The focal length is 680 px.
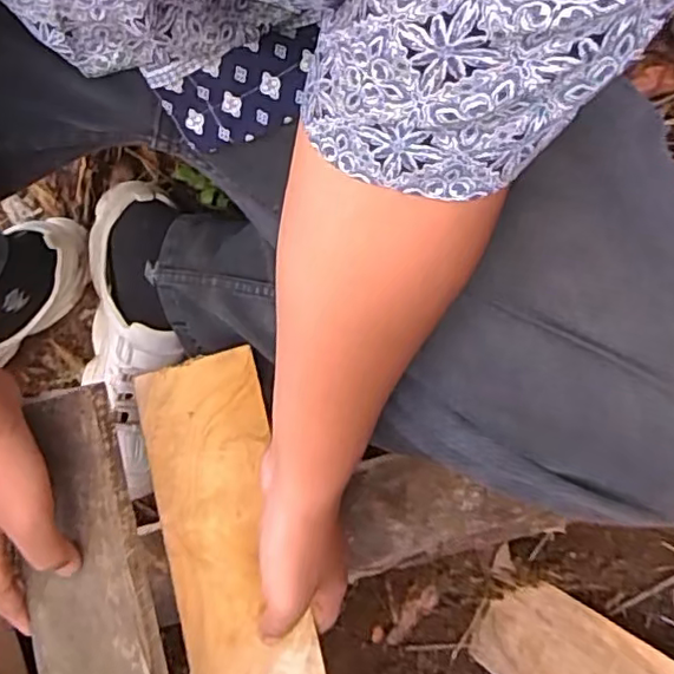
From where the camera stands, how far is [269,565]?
0.45 metres

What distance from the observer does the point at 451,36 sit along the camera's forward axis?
0.21 meters

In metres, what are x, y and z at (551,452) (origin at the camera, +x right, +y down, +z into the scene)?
(0.103, 0.053, 0.376)

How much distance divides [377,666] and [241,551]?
23.9 cm

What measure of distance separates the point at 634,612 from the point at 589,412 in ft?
1.19

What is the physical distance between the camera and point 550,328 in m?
0.35

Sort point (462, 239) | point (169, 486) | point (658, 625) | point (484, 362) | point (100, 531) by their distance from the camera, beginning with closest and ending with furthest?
point (462, 239)
point (484, 362)
point (100, 531)
point (169, 486)
point (658, 625)

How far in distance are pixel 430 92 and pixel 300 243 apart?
0.382 feet

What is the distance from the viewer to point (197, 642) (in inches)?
19.35

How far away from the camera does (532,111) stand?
0.25m

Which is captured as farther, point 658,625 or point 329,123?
point 658,625

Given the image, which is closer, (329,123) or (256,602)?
(329,123)

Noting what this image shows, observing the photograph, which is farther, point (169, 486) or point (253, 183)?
point (169, 486)

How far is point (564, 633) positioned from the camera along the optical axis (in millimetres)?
640

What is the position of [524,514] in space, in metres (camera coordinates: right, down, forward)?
(0.136, 0.126, 0.578)

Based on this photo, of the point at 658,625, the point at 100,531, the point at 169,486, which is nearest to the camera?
the point at 100,531

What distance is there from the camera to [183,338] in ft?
1.84

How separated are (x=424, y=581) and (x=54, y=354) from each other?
1.336 feet

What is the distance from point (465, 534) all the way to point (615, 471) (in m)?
0.24

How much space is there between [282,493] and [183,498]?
3.65 inches

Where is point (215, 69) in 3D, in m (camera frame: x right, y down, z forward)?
(-0.062, -0.136, 0.322)

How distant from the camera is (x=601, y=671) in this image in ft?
2.00

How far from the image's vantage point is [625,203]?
0.35 m
